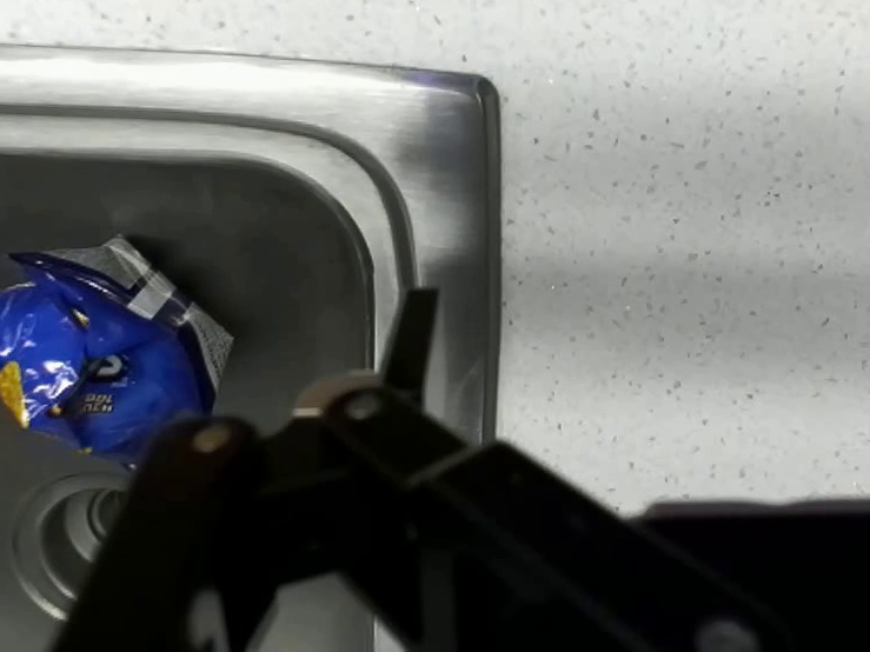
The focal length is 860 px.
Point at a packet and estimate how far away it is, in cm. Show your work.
Position in the image: (88, 358)
Edge pixels: (10, 414), (172, 284)
Size in the image = √((172 - 10)² + (414 - 284)²) = 208 px
Real size ≈ 9.8 cm
Depth = focal length × real size / size in the image = 860 × 9.8 / 208 = 40.5 cm
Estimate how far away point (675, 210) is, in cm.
33.0
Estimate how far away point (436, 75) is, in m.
0.309
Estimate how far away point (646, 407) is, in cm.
35.7
